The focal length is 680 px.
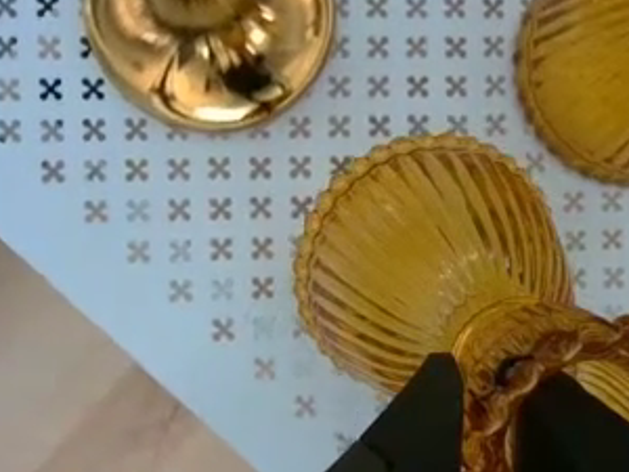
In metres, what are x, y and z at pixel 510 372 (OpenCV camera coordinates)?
(0.029, 0.020, 0.096)

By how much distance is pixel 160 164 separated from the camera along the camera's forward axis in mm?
203

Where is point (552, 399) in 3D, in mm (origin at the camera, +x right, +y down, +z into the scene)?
(30, 21, 83)

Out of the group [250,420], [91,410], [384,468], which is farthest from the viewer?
[91,410]

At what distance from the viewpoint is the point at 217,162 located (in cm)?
20.3

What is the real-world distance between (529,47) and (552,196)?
43 millimetres

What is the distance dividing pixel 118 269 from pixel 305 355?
0.191ft

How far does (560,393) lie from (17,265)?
312mm

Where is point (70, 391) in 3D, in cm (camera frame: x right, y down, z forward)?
(-11.4, 7.5, 34.2)

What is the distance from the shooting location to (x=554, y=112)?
185 mm

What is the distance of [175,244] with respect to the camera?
20.4 centimetres

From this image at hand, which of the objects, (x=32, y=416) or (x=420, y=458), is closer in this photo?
(x=420, y=458)

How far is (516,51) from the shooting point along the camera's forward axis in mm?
196

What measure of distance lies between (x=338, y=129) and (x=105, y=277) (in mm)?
79

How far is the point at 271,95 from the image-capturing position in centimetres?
19.5

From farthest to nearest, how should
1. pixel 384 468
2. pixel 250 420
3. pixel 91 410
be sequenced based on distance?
1. pixel 91 410
2. pixel 250 420
3. pixel 384 468

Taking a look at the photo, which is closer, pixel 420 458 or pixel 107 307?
pixel 420 458

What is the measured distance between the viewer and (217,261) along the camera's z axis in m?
0.203

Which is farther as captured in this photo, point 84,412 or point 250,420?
point 84,412

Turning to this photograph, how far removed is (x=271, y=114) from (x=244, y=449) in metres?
0.097

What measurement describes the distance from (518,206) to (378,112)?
77mm

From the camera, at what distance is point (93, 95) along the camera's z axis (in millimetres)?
204

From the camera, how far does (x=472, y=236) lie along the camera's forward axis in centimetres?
13.1
